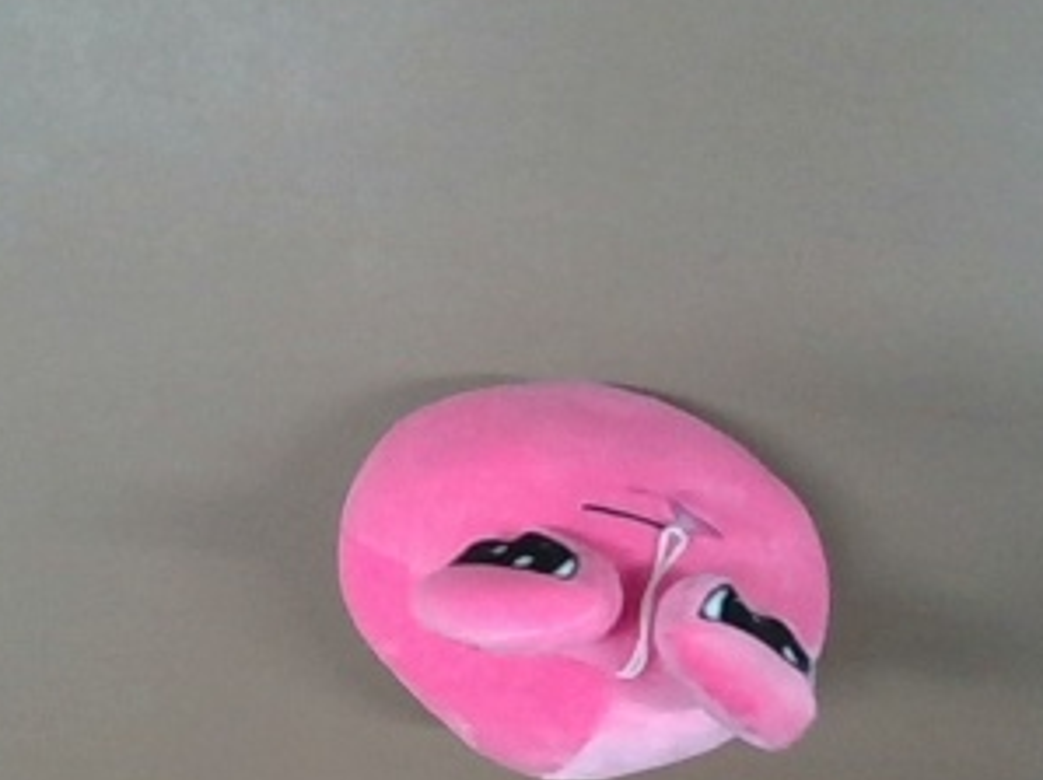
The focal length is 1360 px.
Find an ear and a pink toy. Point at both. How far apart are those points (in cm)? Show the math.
Ear: at (712, 641), depth: about 40.6 cm
Pink toy: at (596, 589), depth: about 40.1 cm
Offset across the image: about 3.8 cm
Depth offset = 40.6 - 40.1 = 0.5 cm
Distance = sqrt(offset across the image^2 + depth offset^2) = sqrt(3.8^2 + 0.5^2) = 3.8 cm
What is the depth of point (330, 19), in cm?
51.6
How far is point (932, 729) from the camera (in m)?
0.58
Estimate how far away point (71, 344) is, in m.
0.56
